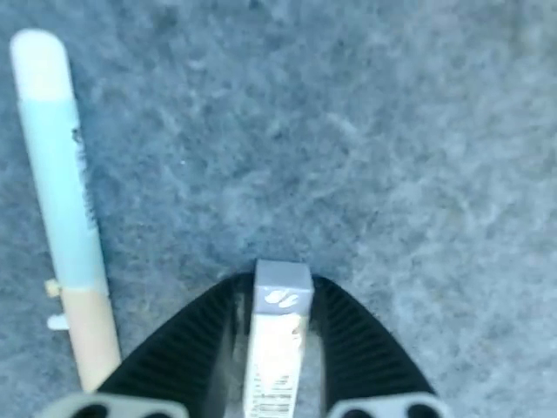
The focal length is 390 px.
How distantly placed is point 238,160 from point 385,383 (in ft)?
0.209

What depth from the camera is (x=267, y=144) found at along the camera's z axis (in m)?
0.103

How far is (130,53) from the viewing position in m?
0.095

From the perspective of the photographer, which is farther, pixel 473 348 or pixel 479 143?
pixel 473 348

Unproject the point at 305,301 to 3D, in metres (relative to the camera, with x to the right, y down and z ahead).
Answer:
(0.004, 0.025, 0.105)

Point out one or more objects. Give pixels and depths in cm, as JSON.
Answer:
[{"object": "small white-and-grey rectangular eraser", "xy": [277, 347], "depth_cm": 11.0}, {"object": "pen", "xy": [65, 199], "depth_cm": 9.9}]

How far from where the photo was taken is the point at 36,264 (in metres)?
0.117

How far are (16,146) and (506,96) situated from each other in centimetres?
12.7

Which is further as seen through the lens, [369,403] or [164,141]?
[164,141]

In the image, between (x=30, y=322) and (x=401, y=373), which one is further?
(x=30, y=322)

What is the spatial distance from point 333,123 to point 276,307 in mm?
51

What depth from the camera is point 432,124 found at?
0.101 m

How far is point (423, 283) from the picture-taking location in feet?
0.387

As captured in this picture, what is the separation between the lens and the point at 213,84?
0.098 meters

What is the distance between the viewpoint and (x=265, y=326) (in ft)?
0.352

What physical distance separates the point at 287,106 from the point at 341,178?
2.4 cm

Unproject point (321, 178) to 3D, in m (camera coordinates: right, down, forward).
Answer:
(0.009, -0.009, 0.106)

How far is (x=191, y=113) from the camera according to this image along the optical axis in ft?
0.329
